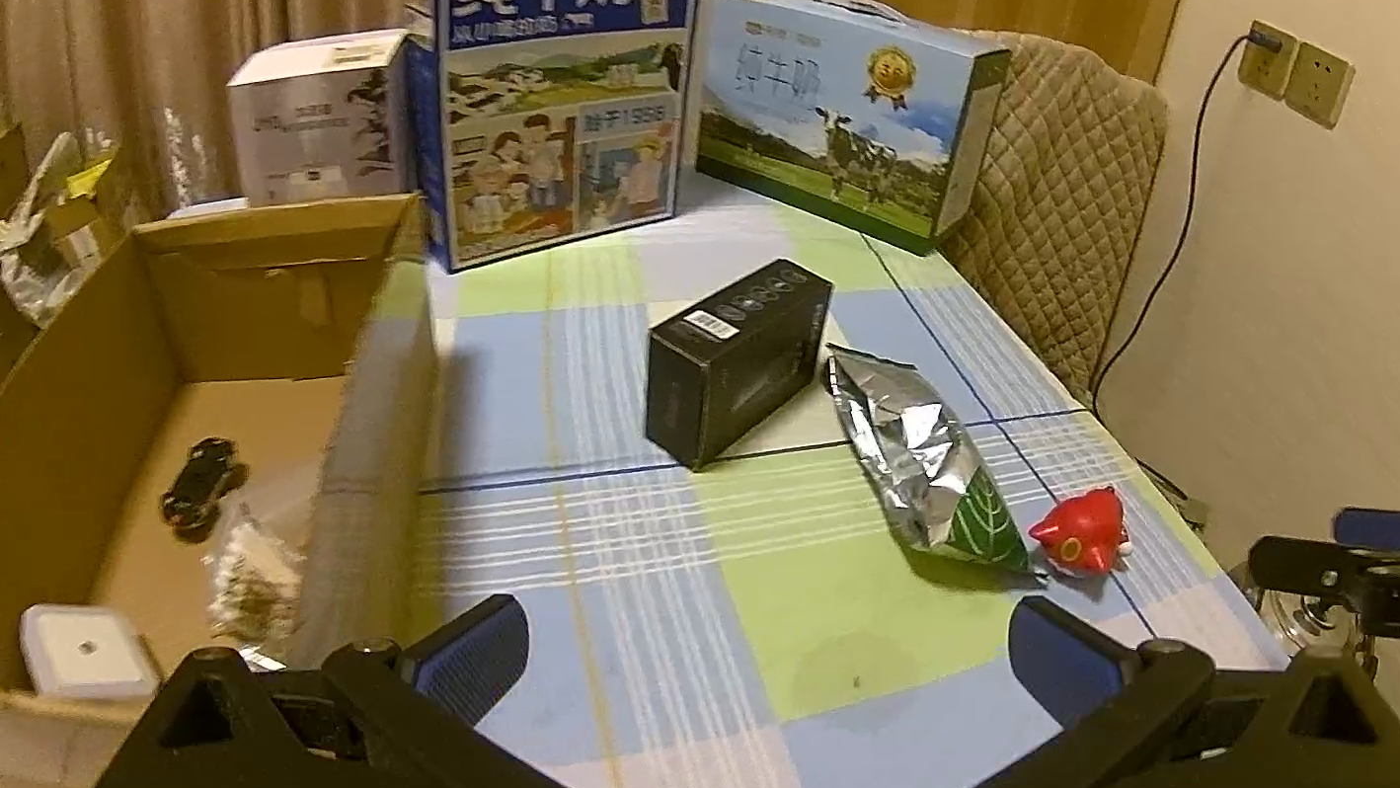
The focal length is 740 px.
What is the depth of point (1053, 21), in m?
0.80
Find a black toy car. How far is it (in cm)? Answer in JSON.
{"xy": [201, 478], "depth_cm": 32.8}
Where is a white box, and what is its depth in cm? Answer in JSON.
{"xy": [316, 114], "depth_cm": 43.6}
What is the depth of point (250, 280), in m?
0.38
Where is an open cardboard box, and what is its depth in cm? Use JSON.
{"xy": [375, 389], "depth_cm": 28.7}
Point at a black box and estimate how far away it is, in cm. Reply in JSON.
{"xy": [736, 360], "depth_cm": 40.3}
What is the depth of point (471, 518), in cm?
37.8
